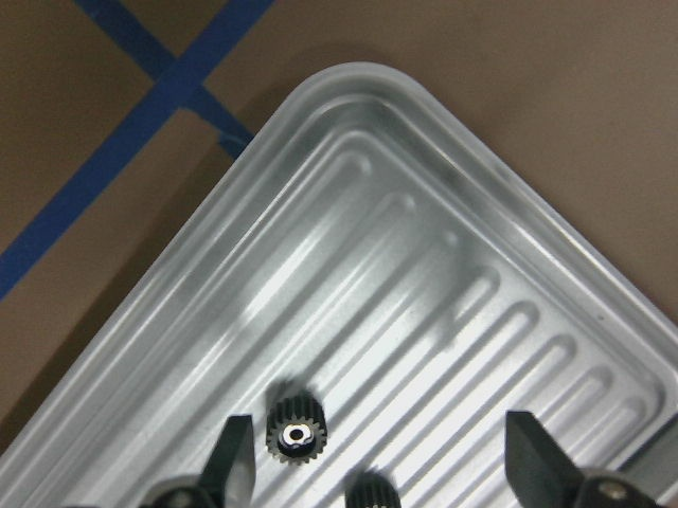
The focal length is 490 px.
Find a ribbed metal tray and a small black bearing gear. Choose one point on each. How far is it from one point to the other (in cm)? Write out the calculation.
Ribbed metal tray: pixel (371, 264), depth ≈ 16.9 cm
Small black bearing gear: pixel (295, 425), depth ≈ 17.3 cm
Offset across the image ≈ 6.3 cm
Depth offset = 17.3 − 16.9 = 0.4 cm
Straight-line distance = √(offset across the image² + depth offset²) = √(6.3² + 0.4²) = 6.3 cm
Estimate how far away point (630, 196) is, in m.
0.169
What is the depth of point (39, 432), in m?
0.172
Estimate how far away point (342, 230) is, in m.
0.166
